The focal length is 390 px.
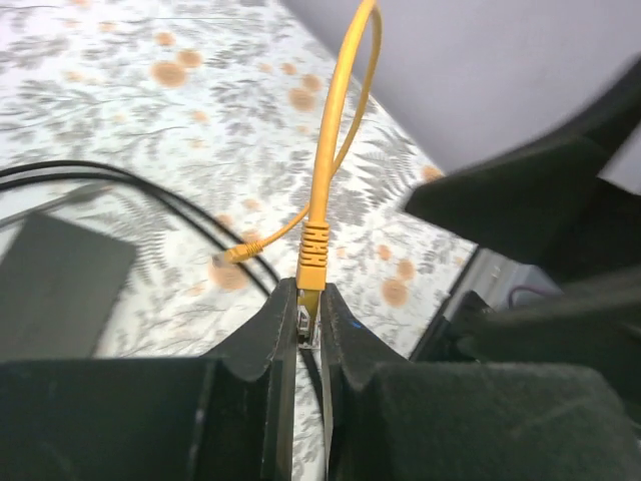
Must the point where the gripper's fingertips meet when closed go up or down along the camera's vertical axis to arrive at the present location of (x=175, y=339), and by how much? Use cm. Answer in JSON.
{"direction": "down", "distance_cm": 7.8}

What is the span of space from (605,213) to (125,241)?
37.7 cm

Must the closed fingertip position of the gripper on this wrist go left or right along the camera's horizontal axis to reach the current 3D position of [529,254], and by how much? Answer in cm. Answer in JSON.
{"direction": "right", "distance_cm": 10.6}

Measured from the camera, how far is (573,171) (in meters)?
0.168

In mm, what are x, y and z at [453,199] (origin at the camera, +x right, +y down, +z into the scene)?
(63, -20, 174)

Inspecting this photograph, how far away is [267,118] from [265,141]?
38 mm

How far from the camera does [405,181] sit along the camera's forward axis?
0.600 m

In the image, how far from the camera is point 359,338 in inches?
3.53

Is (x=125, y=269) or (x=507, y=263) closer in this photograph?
(x=125, y=269)

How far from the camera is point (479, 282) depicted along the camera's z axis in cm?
59.1

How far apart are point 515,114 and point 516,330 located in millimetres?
556

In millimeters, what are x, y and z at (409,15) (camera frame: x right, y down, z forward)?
(137, -326, 555)

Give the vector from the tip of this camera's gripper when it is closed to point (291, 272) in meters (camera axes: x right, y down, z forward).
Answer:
(-0.024, 0.015, 0.323)

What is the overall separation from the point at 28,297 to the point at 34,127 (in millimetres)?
188

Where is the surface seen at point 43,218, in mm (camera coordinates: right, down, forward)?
(-249, -23, 360)

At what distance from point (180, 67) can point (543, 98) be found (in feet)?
1.578

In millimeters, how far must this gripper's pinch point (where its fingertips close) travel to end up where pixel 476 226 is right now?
87

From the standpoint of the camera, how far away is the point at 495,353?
0.322 ft

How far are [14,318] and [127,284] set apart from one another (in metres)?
0.096

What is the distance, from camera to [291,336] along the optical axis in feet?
0.369

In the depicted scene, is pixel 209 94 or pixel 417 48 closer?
pixel 209 94

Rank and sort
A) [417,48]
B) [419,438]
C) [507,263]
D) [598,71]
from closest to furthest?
[419,438], [598,71], [417,48], [507,263]

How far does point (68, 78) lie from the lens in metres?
0.439

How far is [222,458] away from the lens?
1.81 inches

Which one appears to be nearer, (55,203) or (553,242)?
(553,242)

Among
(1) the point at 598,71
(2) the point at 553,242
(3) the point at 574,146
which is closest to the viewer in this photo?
(3) the point at 574,146

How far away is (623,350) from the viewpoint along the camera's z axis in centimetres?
9.5
